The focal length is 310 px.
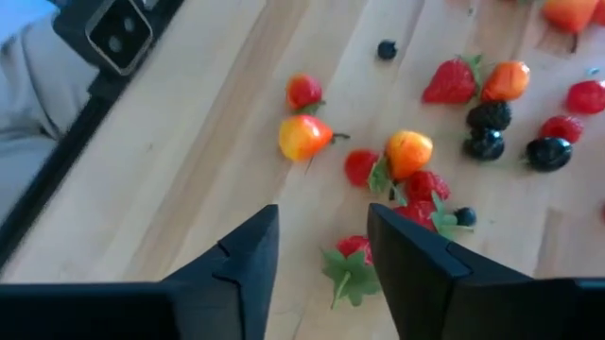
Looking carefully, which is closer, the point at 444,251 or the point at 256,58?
the point at 444,251

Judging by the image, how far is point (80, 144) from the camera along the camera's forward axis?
0.720 feet

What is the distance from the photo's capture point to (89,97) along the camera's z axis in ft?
0.75

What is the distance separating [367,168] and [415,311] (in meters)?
0.13

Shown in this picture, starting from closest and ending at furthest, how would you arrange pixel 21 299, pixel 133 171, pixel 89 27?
pixel 21 299, pixel 89 27, pixel 133 171

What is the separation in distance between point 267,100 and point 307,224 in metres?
0.10

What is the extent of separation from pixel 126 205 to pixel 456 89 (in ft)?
0.80

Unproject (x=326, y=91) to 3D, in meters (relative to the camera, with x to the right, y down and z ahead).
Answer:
(0.020, -0.061, 0.235)

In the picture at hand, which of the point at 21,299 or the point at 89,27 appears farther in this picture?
the point at 89,27

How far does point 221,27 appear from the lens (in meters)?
0.25

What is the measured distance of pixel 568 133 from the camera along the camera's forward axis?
0.693ft

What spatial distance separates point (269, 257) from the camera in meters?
0.09

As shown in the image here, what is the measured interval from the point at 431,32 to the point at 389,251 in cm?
23.1

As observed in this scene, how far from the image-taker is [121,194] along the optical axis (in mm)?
210

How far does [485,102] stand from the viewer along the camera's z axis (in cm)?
22.3

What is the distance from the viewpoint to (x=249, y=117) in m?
0.23

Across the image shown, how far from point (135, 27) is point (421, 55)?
0.709 ft

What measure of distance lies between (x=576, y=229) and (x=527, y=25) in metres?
0.17

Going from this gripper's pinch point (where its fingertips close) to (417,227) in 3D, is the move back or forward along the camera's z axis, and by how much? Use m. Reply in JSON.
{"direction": "back", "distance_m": 0.024}

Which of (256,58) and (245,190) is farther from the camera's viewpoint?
(256,58)

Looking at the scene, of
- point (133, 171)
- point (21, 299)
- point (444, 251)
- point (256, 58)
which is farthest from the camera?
point (256, 58)

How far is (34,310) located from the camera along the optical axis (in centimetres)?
3.5

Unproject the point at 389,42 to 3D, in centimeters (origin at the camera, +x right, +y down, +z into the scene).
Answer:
(6.9, -10.0, 23.8)

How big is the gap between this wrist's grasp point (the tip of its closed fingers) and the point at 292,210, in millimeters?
102

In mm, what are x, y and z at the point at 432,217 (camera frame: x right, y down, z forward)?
(77, 28, 180)

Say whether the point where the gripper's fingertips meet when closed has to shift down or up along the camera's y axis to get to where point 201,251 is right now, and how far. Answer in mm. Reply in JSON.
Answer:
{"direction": "down", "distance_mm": 35}

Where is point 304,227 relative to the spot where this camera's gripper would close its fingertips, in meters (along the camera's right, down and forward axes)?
(-0.008, 0.020, 0.097)
